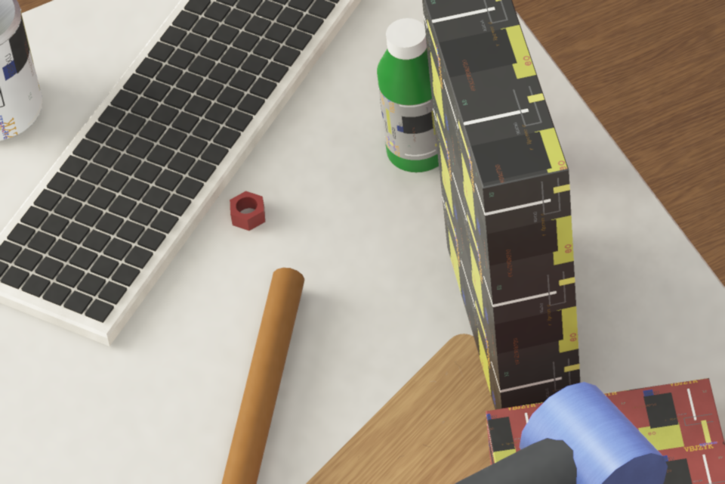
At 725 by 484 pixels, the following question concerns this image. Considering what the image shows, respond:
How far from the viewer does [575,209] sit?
241.8cm

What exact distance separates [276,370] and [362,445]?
87mm

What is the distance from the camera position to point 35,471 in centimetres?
230.4

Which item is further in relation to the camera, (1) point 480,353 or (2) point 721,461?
(1) point 480,353

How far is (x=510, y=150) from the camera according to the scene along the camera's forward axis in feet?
6.843

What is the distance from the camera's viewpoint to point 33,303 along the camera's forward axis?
7.829 ft

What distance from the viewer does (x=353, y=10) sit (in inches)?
101.12

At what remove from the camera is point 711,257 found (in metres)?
3.482

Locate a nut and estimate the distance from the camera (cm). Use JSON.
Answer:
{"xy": [245, 203], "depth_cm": 244.2}

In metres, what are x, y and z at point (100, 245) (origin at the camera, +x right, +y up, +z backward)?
(-0.199, -0.003, -2.413)

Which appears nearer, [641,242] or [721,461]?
[721,461]

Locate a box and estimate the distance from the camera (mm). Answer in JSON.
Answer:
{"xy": [504, 200], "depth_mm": 2081}

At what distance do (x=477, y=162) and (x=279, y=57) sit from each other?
1.552 ft

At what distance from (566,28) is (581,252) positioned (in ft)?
4.451

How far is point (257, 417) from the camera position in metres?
2.286

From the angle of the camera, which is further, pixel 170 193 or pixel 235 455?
pixel 170 193

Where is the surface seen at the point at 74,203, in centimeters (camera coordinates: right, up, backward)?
(-22.2, 3.0, -244.3)

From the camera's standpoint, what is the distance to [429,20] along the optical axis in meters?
2.175

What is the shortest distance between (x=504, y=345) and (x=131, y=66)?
48.7 centimetres
